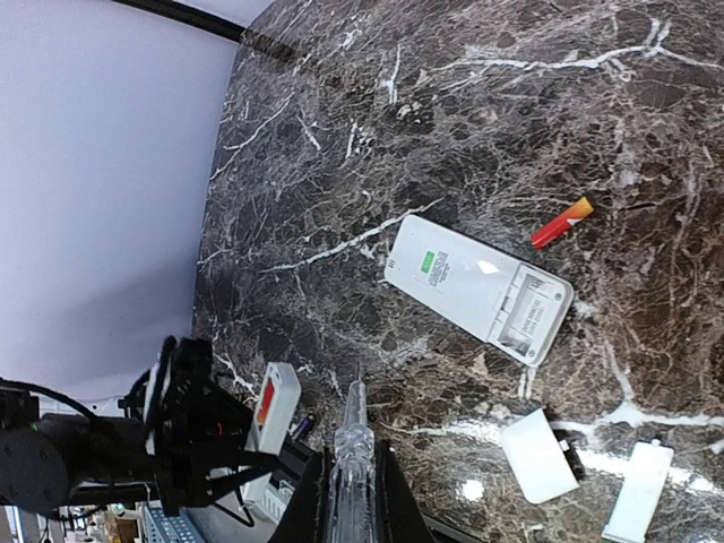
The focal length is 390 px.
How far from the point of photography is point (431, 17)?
305 millimetres

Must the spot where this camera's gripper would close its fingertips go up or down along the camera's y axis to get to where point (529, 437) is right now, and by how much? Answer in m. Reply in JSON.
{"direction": "down", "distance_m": 0.046}

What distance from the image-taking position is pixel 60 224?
1.828 feet

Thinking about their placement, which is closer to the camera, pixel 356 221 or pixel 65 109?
pixel 356 221

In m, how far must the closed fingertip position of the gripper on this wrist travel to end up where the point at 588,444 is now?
0.167

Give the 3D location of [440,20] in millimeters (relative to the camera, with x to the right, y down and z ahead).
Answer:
(82, -229, 297)

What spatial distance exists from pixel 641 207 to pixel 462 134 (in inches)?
5.70

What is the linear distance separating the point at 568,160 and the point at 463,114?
0.314 ft

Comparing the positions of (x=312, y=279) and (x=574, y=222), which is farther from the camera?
(x=312, y=279)

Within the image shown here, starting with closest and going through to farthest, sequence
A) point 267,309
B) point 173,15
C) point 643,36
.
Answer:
point 643,36, point 267,309, point 173,15

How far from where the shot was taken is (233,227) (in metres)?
0.569

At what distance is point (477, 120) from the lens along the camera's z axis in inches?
10.33

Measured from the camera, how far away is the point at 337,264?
1.210 feet

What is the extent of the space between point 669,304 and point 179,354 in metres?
0.294

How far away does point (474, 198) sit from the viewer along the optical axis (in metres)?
0.261

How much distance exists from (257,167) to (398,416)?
0.398 m

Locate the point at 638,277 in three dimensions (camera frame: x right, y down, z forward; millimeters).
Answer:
(157, 3, 171)

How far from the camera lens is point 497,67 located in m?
0.251

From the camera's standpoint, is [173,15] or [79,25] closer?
[79,25]

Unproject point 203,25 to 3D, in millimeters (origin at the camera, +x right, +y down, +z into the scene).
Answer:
(-326, -543, 692)

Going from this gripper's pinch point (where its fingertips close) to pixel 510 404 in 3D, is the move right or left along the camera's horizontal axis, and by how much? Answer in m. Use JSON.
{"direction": "right", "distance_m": 0.101}

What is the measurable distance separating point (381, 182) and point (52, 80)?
679mm

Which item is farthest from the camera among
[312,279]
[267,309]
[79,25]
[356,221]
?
[79,25]

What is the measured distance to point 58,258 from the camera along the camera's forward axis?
557 millimetres

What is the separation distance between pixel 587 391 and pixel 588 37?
0.228 meters

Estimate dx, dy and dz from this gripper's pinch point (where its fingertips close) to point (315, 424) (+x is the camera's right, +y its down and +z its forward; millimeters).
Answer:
(-37, 102, 275)

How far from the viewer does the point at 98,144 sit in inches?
23.44
